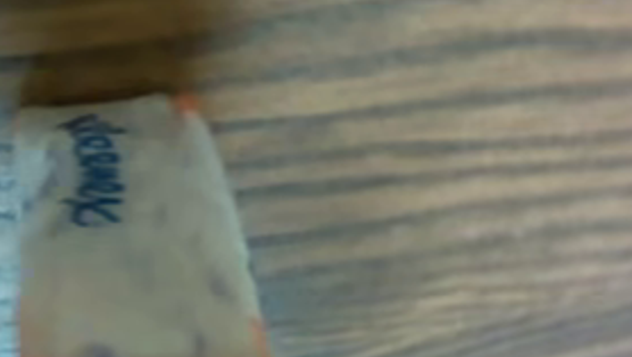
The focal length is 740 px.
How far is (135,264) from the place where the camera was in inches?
2.95

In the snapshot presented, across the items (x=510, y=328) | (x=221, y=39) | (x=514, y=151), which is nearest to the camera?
(x=221, y=39)

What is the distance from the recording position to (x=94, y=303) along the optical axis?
2.78 inches

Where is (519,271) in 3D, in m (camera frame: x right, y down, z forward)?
(0.035, 0.016, 0.144)

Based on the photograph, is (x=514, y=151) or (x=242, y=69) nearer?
(x=242, y=69)

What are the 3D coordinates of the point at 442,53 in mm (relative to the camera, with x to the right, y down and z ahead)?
(18, -19, 116)

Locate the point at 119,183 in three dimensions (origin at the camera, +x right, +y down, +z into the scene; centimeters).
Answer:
(-2.4, 0.1, 8.7)

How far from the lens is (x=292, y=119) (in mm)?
114

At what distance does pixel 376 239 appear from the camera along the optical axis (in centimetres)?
13.1

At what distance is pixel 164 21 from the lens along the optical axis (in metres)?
0.10

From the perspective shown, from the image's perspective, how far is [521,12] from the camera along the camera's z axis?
0.383 ft

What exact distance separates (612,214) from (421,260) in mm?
35

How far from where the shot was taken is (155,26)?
0.328 ft

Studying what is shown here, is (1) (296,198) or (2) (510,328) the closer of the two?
(1) (296,198)

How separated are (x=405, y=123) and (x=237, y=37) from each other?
3.2 cm

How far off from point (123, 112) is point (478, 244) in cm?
6.8

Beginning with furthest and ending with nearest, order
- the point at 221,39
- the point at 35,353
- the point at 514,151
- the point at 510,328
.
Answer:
1. the point at 510,328
2. the point at 514,151
3. the point at 221,39
4. the point at 35,353

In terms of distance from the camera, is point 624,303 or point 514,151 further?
point 624,303

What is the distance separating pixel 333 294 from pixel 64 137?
58 mm

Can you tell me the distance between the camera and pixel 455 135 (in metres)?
0.12

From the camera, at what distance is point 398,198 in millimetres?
128

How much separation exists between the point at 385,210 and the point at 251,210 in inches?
0.90
